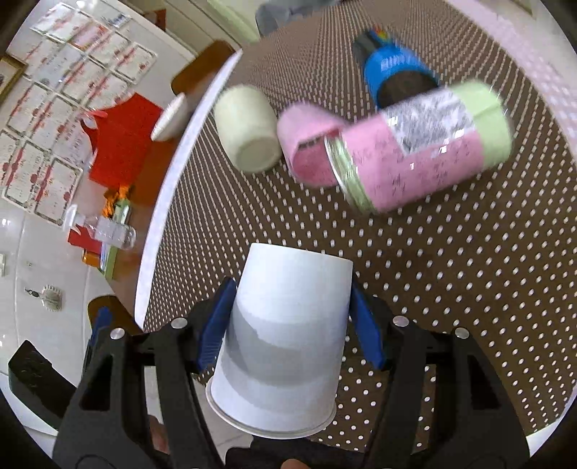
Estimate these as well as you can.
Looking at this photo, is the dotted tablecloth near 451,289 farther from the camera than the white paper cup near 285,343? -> yes
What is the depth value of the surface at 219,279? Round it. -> 25 cm
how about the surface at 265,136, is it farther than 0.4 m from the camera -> no
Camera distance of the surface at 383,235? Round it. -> 17 cm
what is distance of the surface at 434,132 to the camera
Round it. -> 10 cm
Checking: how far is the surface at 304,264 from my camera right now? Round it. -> 9 cm
